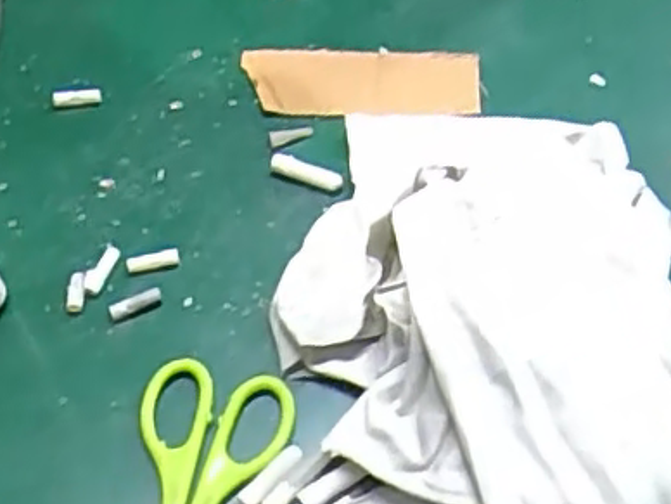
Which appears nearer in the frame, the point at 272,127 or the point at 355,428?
the point at 355,428

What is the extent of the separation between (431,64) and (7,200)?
212 millimetres

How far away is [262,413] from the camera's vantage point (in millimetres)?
408

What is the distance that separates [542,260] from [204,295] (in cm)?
15.0

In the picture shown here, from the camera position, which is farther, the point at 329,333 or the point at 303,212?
the point at 303,212

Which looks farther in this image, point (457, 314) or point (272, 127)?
point (272, 127)

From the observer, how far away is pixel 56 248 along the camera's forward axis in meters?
0.454

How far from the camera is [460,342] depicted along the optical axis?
0.366 m

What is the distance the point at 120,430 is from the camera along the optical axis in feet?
1.340

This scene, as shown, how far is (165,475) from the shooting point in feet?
1.293

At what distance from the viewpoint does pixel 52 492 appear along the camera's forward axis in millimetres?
393

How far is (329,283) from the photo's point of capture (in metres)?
0.410

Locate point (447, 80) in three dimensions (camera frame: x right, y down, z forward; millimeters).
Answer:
(54, -82, 487)

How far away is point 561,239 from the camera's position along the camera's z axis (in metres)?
0.374

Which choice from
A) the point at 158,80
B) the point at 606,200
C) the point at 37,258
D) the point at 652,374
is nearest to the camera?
the point at 652,374

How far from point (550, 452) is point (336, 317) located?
9.8 centimetres

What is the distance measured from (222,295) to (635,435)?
181 millimetres

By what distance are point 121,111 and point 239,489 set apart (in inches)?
7.96

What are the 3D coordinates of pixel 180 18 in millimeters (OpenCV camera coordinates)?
(-79, -119, 513)

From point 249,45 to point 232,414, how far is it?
0.658 ft

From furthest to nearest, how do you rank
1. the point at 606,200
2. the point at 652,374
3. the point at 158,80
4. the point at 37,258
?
the point at 158,80, the point at 37,258, the point at 606,200, the point at 652,374

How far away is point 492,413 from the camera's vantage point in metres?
0.362

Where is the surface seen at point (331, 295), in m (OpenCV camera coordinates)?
(-0.002, 0.017, 0.406)
